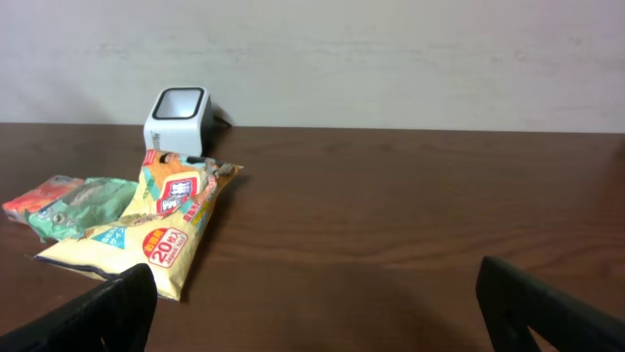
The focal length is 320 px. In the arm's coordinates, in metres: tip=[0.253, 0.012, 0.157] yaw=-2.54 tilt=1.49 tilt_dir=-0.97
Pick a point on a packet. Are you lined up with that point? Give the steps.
Packet: pixel (152, 238)
Spot straight below the gripper: below the image
Offset right in the image: about -0.146 m
Offset up in the image: about 0.157 m
Image right, in the arm's axes = (cos(yaw), sin(yaw)) = (cos(-2.54), sin(-2.54)) = (-0.824, -0.566)
Image up, in the arm's axes = (-sin(yaw), cos(yaw)) = (0.566, -0.824)
Move = offset right * image right + offset up * image up = -0.146 * (-0.824, -0.566) + 0.157 * (0.566, -0.824) = (0.209, -0.047) m
New position = tip + move = (0.253, 0.012) + (0.209, -0.047) = (0.462, -0.035) m
Length of the move = sqrt(0.209^2 + (-0.047)^2) = 0.214 m
Lined up (within 0.02 m)? 0.214 >= 0.02, so no
